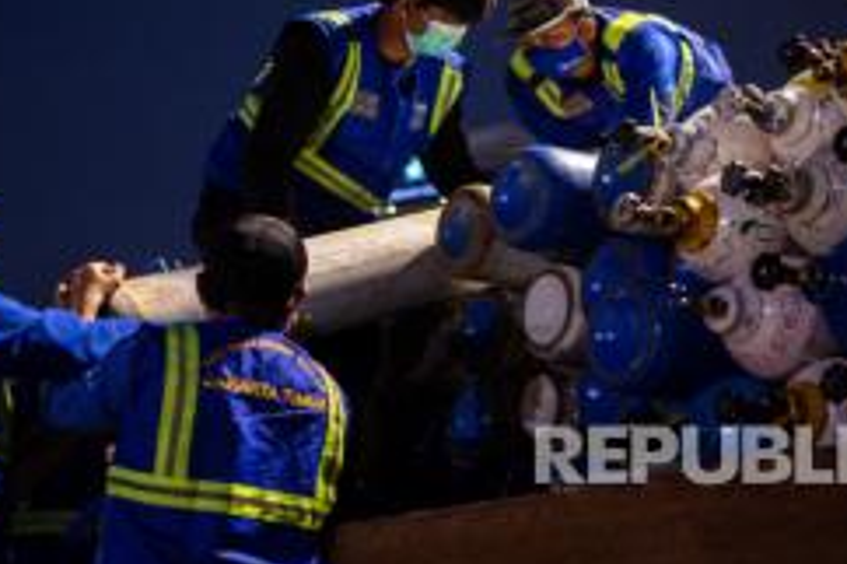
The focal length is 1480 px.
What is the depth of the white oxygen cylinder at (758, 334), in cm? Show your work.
Edges: (706, 326), (827, 327)
Real size ≈ 24.4 cm
Apparent size = √((827 - 706)² + (327 - 326)²) = 121 px
Depth = focal length · real size / apparent size = 1480 · 24.4 / 121 = 298.4 cm
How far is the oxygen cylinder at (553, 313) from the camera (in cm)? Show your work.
Edges: (553, 266), (552, 361)
Real size ≈ 23.4 cm
Apparent size = √((553 - 552)² + (361 - 266)²) = 95 px
Depth = focal length · real size / apparent size = 1480 · 23.4 / 95 = 364.5 cm
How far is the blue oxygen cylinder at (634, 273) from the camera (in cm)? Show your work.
Edges: (582, 272), (674, 272)
Real size ≈ 20.8 cm
Apparent size = 674 - 582 = 92 px
Depth = focal length · real size / apparent size = 1480 · 20.8 / 92 = 334.6 cm
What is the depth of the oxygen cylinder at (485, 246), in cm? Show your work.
Edges: (449, 196), (521, 286)
Real size ≈ 31.5 cm
Apparent size = √((521 - 449)² + (286 - 196)²) = 115 px
Depth = focal length · real size / apparent size = 1480 · 31.5 / 115 = 405.4 cm
